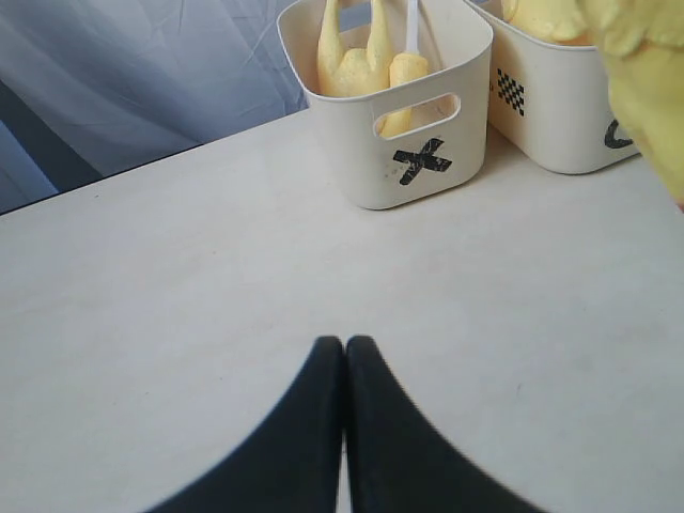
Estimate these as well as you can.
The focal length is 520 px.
- Depth of pixel column 252, row 71 from the viewer, in centimeters? Round it.
= 81
- Find the depth of pixel column 627, row 158. [centimeters] Round it.
= 52
- From the camera's point of view, is pixel column 37, row 164 or pixel column 475, row 47 farther away?
= pixel column 37, row 164
- How far into the scene is pixel column 436, row 281, counting from the camera, in centimeters? Round it.
= 47
- Which is the more distant of pixel column 364, row 367 and pixel column 461, row 433?
= pixel column 461, row 433
